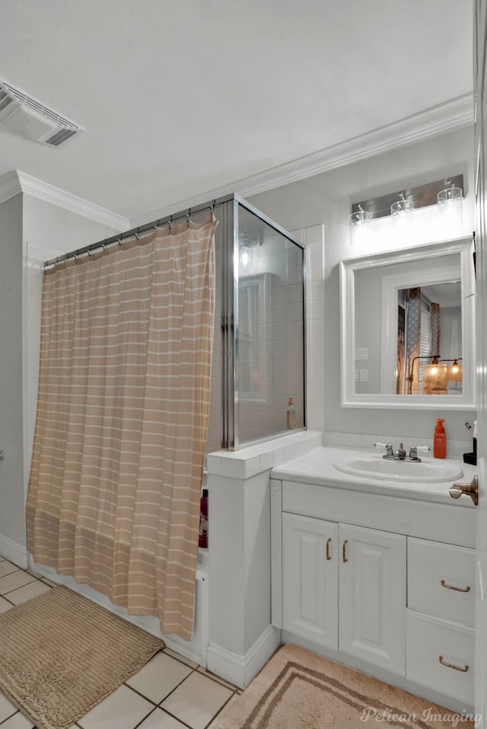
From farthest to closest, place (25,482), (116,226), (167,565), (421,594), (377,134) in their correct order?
1. (116,226)
2. (25,482)
3. (377,134)
4. (167,565)
5. (421,594)

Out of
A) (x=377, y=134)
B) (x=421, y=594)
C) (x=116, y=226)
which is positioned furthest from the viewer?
(x=116, y=226)

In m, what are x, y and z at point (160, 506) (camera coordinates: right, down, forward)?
(-0.38, 0.65, 1.83)

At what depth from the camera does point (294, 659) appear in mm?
1757

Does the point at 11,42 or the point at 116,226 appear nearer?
the point at 11,42

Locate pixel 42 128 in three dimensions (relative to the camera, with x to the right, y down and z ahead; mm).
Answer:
(-1032, -1212, 2035)

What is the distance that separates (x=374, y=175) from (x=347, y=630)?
224cm

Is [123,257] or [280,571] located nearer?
[280,571]

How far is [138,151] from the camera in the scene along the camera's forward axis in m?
2.29

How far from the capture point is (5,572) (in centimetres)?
254

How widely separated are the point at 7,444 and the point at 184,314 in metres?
1.82

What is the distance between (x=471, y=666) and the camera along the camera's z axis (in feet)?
4.49

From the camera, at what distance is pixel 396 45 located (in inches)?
61.9

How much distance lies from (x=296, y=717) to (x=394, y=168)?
8.33ft

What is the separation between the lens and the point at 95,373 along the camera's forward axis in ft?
7.25

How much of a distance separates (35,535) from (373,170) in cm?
293

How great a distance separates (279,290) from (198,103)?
0.99 m

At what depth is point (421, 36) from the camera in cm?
153

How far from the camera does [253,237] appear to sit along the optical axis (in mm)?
1970

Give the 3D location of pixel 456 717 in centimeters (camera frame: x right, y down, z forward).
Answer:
(78, 129, 144)

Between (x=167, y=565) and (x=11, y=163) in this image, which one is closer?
(x=167, y=565)

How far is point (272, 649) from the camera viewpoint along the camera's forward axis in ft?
5.89

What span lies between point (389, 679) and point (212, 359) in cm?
149
